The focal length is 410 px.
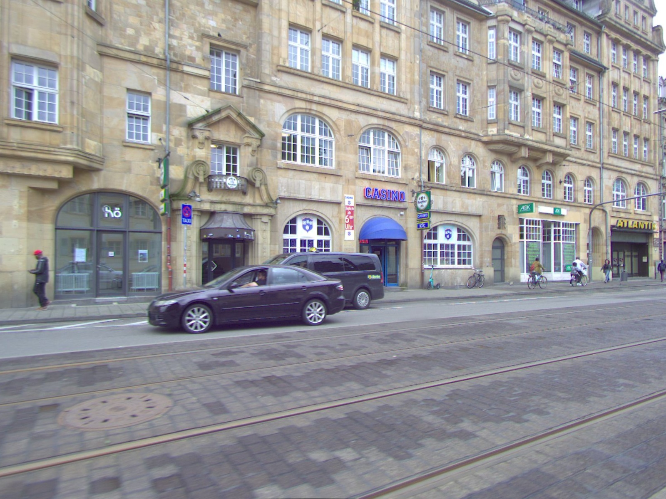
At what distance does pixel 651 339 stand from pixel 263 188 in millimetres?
13120

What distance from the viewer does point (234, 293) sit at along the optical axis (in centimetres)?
861

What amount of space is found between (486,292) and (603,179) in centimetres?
1926

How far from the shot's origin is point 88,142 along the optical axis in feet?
44.0

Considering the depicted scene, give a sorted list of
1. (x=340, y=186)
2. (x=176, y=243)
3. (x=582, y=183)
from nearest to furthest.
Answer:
(x=176, y=243) → (x=340, y=186) → (x=582, y=183)

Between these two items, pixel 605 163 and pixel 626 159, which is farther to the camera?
pixel 626 159

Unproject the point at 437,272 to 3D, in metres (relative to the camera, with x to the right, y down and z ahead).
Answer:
(5.65, 1.22, 22.52)

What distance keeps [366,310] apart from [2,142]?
11.8 m

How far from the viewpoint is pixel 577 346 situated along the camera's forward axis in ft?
21.5

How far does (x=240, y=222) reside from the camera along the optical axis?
1546 centimetres

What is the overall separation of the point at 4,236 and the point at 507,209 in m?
25.1

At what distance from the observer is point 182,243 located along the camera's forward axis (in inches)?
588

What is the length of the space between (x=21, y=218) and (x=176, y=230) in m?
4.71

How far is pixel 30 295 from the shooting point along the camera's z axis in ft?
40.9

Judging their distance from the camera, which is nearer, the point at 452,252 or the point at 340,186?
the point at 340,186

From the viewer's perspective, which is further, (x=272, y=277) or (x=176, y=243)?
(x=176, y=243)

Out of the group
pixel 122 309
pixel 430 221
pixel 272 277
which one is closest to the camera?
pixel 272 277

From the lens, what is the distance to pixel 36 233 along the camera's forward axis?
12711mm

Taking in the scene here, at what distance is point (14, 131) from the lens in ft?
39.2

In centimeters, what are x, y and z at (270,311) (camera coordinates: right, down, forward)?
(-139, 132, 905)

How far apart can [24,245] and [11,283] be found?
3.90 feet

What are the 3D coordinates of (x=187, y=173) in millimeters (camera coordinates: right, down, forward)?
(-5426, -2731, 15012)

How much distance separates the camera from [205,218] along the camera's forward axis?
1553 cm
